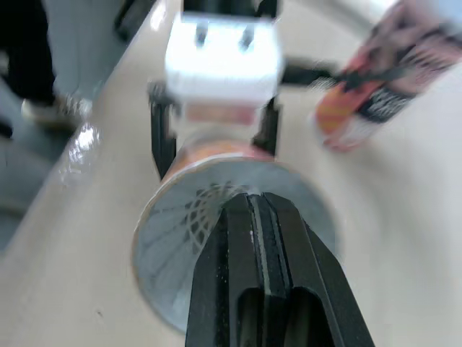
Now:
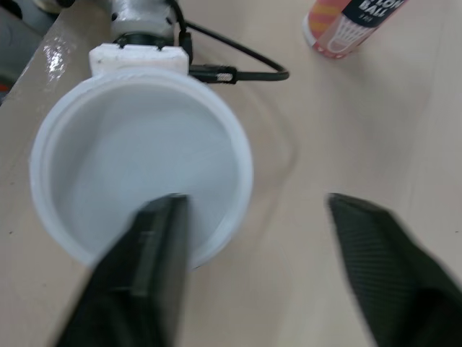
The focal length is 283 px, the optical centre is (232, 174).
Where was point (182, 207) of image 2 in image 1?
on the gripper
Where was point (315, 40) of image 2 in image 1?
[327, 137]
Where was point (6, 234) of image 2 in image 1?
out of view
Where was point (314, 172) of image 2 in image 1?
[361, 281]
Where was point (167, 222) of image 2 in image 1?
on the gripper
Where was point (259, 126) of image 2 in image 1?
hidden
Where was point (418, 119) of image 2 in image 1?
[442, 197]
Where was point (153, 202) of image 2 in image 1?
on the gripper
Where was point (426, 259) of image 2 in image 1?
on the gripper
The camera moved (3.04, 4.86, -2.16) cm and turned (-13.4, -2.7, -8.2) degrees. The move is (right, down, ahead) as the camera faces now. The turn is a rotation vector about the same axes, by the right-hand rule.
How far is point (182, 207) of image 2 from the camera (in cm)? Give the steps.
Same point in image 1: it moves with the camera, so can't triangulate
Depth by eye ≈ 8.2 cm
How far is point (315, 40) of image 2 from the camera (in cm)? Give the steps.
Same point in image 1: (327, 137)
Lens distortion: small
Corrected for the turn = (327, 137) rotated by (13.4, 2.7, 8.2) degrees = (357, 82)
Shift in x = 357 − 315 = 42 px
Pixels from centre = 357 − 232 = 125 px
Depth = (focal length × move right − pixels from centre × move ahead) ÷ shift = (283 × 3.04 − 125 × (-2.16)) ÷ 42 = (860.32 − (-270)) ÷ 42 = 1130.32 ÷ 42 = 26.9 cm
